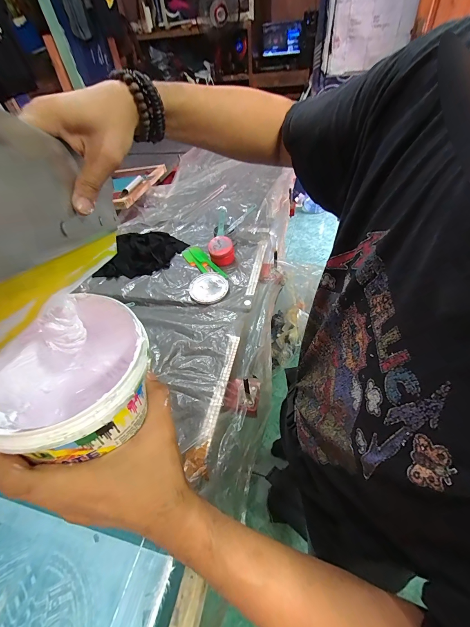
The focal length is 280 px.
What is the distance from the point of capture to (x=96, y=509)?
0.659ft

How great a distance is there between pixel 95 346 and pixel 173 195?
4.653 feet

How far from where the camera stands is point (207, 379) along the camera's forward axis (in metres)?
0.700

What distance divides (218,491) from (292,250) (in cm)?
232.7

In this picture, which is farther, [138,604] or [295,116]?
[138,604]

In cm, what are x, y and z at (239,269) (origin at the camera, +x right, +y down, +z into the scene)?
(1.5, -15.8, 99.9)

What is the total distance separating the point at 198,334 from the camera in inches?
31.67

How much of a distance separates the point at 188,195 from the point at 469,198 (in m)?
1.520

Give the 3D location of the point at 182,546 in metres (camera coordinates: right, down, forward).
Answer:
(-0.041, 0.184, 0.220)

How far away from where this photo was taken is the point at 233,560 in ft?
0.709

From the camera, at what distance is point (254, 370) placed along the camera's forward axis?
0.768m

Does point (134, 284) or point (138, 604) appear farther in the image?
point (134, 284)

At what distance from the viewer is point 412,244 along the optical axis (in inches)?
7.72

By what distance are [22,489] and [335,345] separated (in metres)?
0.288

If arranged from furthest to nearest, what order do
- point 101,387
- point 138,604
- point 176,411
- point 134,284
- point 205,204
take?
point 205,204
point 134,284
point 176,411
point 138,604
point 101,387

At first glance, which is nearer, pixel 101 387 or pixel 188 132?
pixel 101 387

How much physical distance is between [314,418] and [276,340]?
0.905 m

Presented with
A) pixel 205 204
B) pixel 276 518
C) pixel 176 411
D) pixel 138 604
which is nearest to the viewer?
pixel 138 604

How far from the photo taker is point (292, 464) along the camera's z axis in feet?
1.420

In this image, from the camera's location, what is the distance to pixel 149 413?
24.4 centimetres

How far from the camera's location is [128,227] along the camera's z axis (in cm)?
123.5

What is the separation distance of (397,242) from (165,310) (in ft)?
2.571

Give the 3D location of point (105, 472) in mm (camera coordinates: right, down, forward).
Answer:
(-97, 119, 208)
